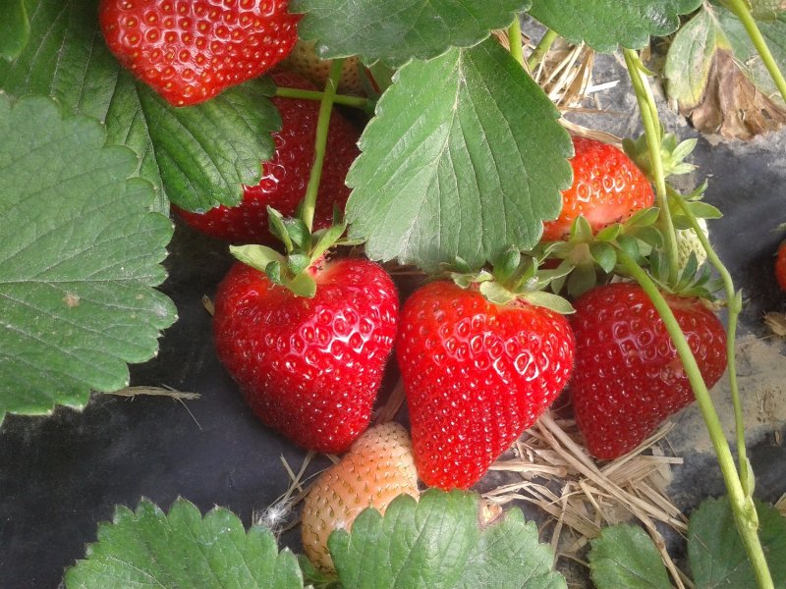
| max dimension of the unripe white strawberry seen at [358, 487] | 4 centimeters. |
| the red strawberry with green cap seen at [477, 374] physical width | 4 centimeters. |
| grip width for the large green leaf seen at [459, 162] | 5 centimeters. |
